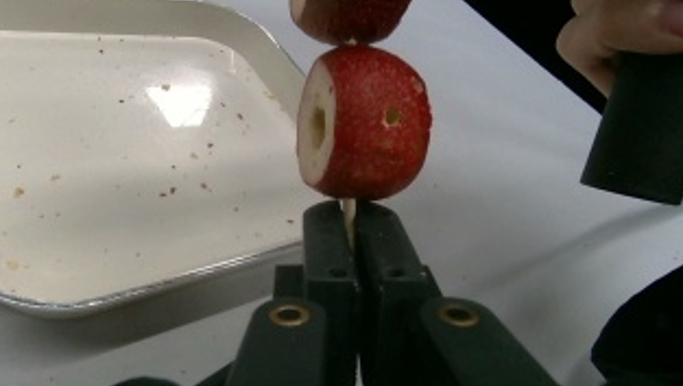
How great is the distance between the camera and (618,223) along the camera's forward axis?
1.002ft

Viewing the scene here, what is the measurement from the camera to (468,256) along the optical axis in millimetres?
217

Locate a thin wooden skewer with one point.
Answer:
[348, 212]

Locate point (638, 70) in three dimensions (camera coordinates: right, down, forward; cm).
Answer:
(7.4, -3.1, 12.8)

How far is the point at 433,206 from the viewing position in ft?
0.760

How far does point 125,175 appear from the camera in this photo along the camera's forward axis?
15.8cm

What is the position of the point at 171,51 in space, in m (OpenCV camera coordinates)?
(-0.082, -0.068, 0.222)

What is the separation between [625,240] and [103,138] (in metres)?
0.286

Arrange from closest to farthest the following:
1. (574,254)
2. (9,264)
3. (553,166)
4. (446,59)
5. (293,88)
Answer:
(9,264), (293,88), (574,254), (553,166), (446,59)

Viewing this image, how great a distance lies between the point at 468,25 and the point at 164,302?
43.0 centimetres

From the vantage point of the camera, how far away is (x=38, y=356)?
11.0cm

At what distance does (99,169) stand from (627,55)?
0.160m

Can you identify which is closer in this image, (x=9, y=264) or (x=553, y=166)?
(x=9, y=264)

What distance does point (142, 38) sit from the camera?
8.63 inches

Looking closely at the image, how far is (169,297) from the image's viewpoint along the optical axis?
13.7 centimetres

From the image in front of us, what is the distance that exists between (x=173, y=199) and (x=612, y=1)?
13.9 centimetres

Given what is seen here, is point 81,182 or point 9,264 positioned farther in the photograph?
point 81,182

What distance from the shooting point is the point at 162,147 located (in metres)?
0.175
